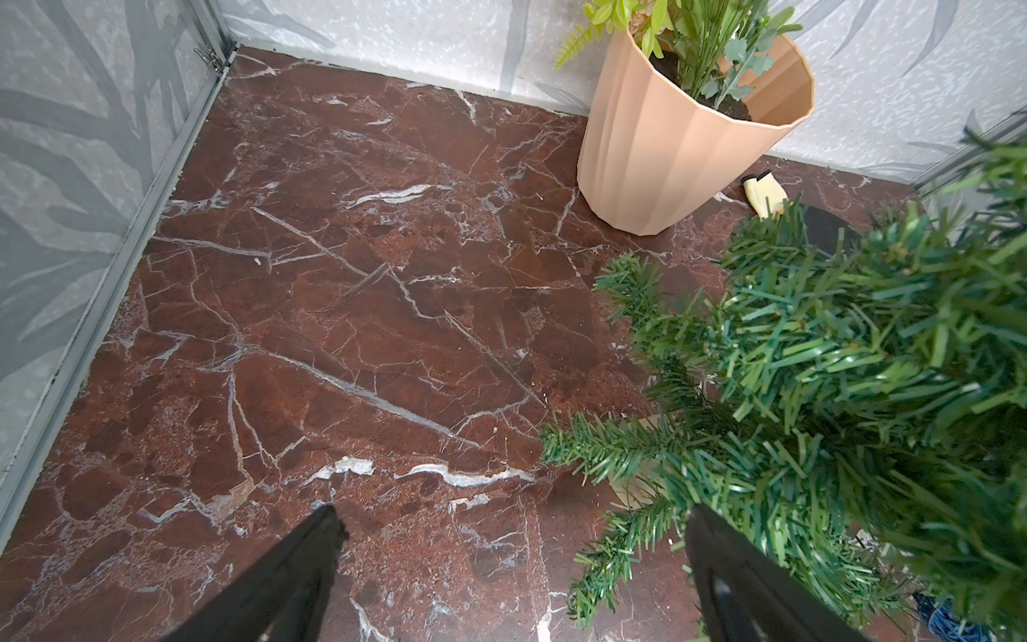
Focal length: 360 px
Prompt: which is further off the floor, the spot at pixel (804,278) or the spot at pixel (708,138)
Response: spot at pixel (804,278)

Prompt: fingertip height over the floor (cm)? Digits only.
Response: 24.8

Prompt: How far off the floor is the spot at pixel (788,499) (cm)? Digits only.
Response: 22.6

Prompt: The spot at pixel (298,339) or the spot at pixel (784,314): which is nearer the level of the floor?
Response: spot at pixel (298,339)

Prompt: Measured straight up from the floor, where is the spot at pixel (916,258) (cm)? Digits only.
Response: 29.2

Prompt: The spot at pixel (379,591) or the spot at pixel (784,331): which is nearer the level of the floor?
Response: spot at pixel (379,591)

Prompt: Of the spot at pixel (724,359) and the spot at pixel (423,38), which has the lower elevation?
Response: spot at pixel (423,38)

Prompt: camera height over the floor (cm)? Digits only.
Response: 35.3

